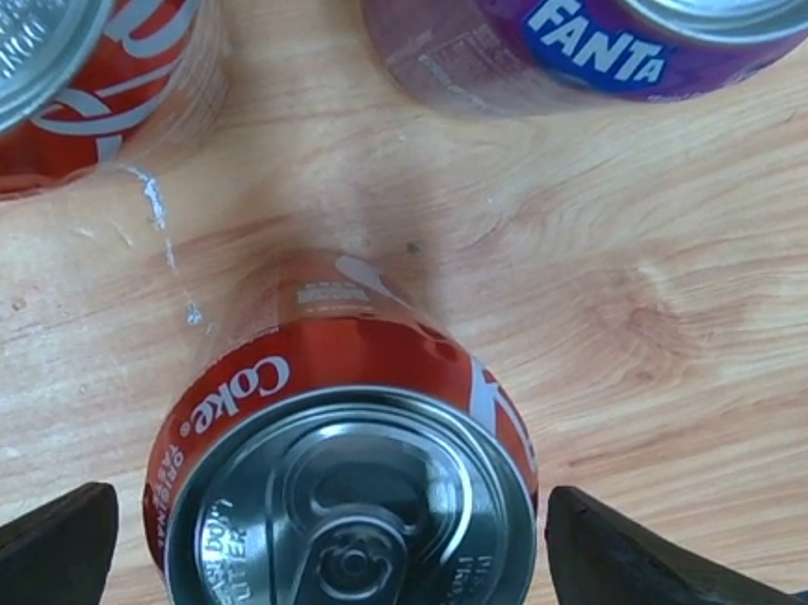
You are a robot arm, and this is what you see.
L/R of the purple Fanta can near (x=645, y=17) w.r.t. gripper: right
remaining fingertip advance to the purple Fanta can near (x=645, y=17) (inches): 0.6
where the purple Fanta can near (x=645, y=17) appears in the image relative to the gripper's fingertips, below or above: above
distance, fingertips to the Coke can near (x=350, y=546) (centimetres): 4.5
